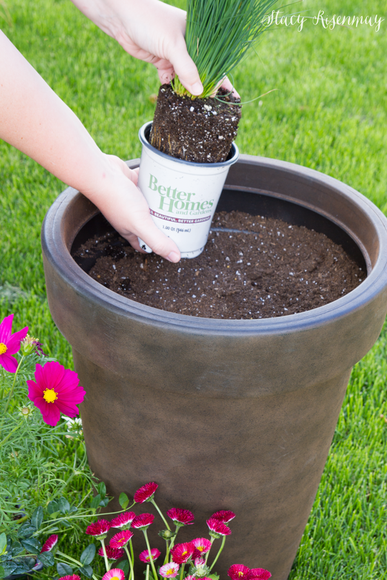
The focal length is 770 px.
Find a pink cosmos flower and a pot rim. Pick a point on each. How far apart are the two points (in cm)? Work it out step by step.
Pink cosmos flower: at (55, 392), depth: about 80.1 cm
Pot rim: at (181, 161), depth: about 85.5 cm
Difference in the image plane: about 27.9 cm
Depth difference = 85.5 - 80.1 = 5.4 cm
Total distance = sqrt(difference in the image plane^2 + depth difference^2) = sqrt(27.9^2 + 5.4^2) = 28.4 cm
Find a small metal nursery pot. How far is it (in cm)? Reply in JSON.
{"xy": [182, 194], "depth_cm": 87.5}
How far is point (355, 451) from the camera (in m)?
1.179
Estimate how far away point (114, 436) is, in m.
0.837
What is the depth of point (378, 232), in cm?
87.4
